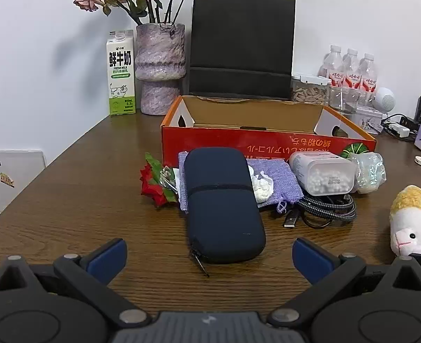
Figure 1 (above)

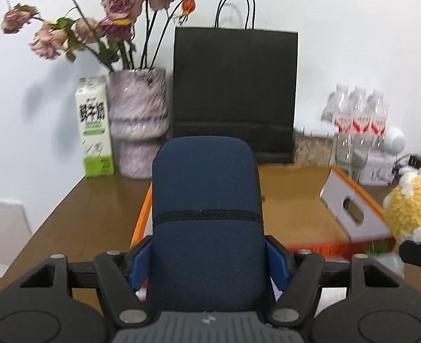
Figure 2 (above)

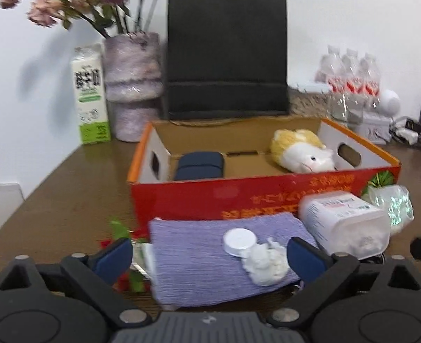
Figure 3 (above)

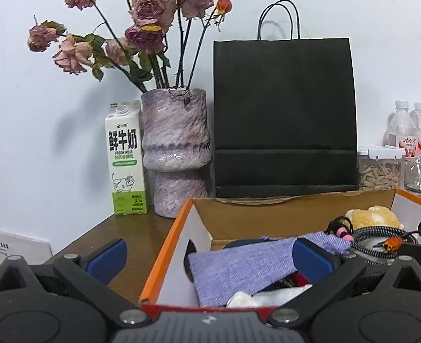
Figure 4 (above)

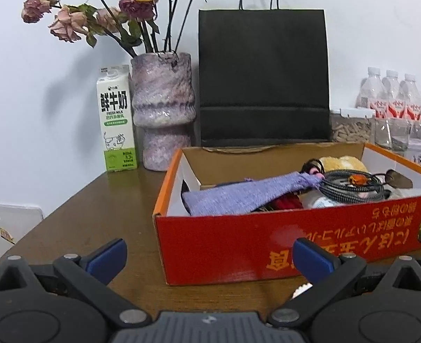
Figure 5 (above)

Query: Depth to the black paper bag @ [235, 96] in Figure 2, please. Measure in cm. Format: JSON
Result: {"value_cm": 52.2}
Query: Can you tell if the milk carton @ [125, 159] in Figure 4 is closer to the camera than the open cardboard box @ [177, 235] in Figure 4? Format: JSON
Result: {"value": false}
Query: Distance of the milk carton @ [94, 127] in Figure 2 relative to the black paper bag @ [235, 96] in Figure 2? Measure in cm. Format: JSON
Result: {"value_cm": 32.3}
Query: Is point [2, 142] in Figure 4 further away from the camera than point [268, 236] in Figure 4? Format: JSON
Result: {"value": true}
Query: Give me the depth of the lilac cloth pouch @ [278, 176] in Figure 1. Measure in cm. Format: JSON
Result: {"value_cm": 31.9}
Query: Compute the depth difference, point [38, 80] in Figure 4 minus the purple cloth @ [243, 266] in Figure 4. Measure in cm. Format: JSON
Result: {"value_cm": 41.4}
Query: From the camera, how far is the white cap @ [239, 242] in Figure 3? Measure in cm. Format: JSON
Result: {"value_cm": 22.4}
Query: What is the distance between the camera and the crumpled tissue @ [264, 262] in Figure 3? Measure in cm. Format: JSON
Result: {"value_cm": 19.4}
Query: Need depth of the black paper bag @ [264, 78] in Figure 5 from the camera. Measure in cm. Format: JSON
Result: {"value_cm": 47.7}
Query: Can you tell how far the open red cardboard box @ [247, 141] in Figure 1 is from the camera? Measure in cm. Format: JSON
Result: {"value_cm": 35.3}
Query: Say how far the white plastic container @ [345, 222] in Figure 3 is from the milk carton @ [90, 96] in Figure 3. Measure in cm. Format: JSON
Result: {"value_cm": 56.6}
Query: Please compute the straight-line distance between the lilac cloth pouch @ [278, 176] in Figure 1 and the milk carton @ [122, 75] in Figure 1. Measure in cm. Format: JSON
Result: {"value_cm": 52.6}
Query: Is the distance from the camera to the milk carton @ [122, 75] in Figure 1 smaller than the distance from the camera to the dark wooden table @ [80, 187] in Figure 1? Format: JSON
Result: {"value": false}
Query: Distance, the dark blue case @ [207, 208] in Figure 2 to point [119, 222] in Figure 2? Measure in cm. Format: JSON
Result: {"value_cm": 33.0}
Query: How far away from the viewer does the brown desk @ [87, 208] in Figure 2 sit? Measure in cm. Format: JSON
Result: {"value_cm": 45.9}
